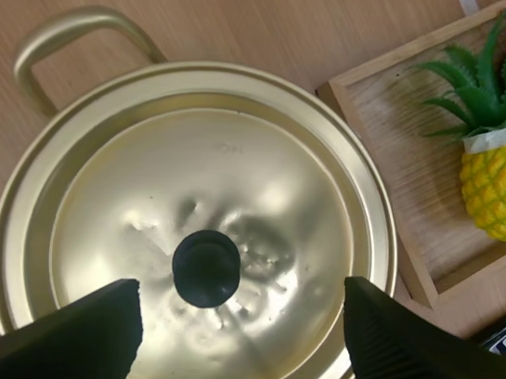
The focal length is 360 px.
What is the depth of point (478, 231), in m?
0.25
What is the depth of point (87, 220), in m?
0.15
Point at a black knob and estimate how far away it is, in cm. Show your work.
Position in the image: (206, 267)
Edges: (206, 229), (206, 307)
Size in pixels = 307 - 229 = 78 px
True size ≈ 3.1 cm
Depth = focal length * true size / size in pixels = 360 * 3.1 / 78 = 14.3 cm
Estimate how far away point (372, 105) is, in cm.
23.6
